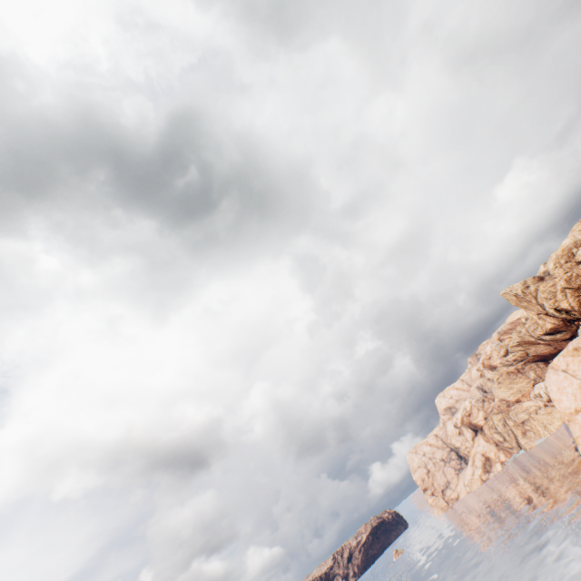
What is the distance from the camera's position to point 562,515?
183ft

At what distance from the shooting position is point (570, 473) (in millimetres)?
69188

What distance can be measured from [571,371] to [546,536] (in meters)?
38.4

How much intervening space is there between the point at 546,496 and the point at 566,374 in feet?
169

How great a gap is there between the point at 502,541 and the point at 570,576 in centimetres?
3107

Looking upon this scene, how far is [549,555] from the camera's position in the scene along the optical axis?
158 feet

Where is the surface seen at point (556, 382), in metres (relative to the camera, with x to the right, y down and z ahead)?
(38.21, 13.21, 41.66)

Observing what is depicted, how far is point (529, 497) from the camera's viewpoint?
7500 cm

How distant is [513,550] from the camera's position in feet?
192

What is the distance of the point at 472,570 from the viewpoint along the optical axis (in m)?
64.2

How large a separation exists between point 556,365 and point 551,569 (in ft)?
106

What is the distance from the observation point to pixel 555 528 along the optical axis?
53.8 metres

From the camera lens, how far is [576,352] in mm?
39000

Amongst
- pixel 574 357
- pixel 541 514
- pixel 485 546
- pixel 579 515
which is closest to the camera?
pixel 574 357

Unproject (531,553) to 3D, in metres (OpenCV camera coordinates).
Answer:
(43.69, 47.64, 52.66)

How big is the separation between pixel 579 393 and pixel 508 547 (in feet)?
152

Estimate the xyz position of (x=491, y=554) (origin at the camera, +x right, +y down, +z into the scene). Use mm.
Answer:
(44387, 58213, 64125)

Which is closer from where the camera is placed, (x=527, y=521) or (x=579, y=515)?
(x=579, y=515)

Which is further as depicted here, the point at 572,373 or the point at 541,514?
the point at 541,514

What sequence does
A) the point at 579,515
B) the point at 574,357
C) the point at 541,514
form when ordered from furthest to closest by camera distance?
the point at 541,514
the point at 579,515
the point at 574,357

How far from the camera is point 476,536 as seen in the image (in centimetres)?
7975

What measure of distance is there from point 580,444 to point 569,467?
171 ft

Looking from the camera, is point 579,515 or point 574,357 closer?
point 574,357
